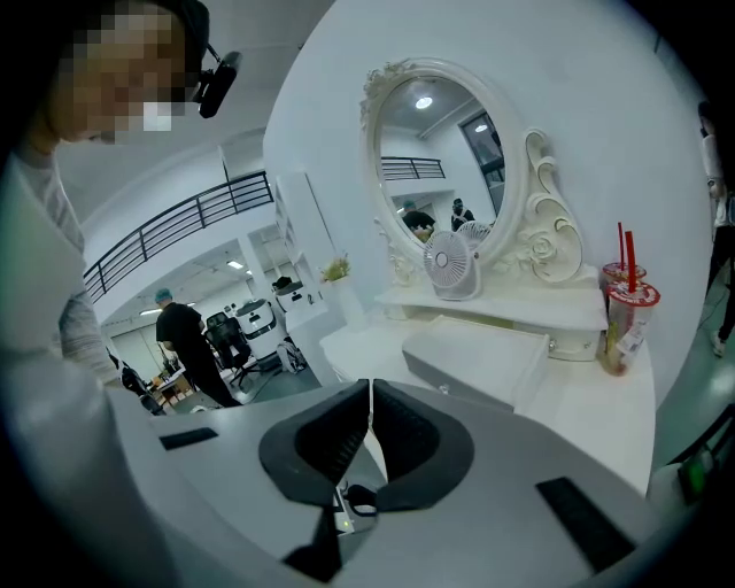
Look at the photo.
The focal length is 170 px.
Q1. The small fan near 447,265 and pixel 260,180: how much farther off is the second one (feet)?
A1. 8.1 feet

